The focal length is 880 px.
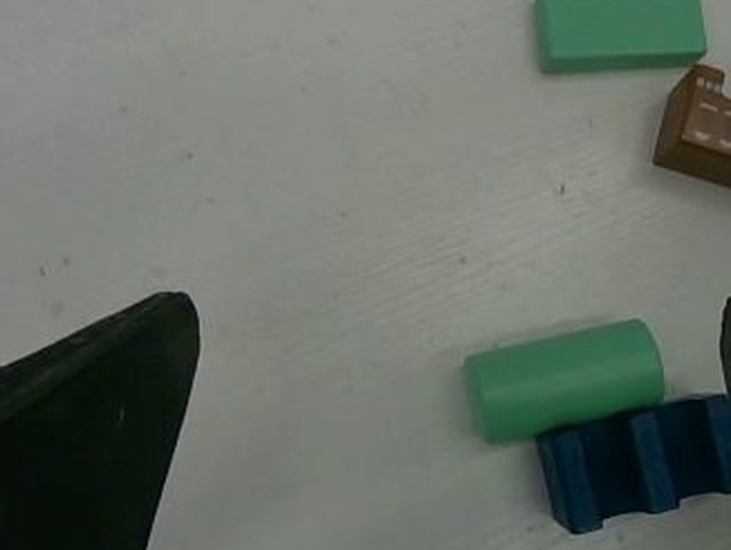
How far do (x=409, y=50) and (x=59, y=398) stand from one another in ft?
0.744

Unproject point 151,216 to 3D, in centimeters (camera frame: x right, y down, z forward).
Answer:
(-7.0, -2.0, 30.6)

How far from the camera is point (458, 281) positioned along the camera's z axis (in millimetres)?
301

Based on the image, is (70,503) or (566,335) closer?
(70,503)

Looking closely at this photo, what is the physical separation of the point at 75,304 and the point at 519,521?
16.2cm

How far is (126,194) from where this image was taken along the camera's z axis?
0.307 metres

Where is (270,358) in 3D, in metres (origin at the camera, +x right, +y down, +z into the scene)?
(-0.030, 0.027, 0.298)

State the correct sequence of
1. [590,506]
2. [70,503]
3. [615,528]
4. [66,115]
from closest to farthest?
[70,503] < [590,506] < [615,528] < [66,115]

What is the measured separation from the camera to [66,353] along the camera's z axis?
0.122 meters

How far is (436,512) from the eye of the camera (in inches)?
11.43

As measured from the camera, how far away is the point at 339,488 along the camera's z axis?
0.292m

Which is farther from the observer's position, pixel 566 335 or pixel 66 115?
pixel 66 115

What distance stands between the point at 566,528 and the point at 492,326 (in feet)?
0.232

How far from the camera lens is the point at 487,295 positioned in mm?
300

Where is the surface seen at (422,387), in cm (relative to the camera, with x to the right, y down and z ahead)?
(2.0, 3.7, 29.6)

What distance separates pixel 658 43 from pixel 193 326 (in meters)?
0.211

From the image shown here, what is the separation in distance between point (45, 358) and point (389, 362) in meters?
0.183

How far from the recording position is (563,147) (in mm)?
306

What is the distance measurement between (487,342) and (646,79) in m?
0.114

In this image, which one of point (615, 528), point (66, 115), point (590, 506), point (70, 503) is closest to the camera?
point (70, 503)

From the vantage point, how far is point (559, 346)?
27.4 cm

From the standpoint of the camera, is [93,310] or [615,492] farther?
[93,310]

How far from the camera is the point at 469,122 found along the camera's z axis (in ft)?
1.011
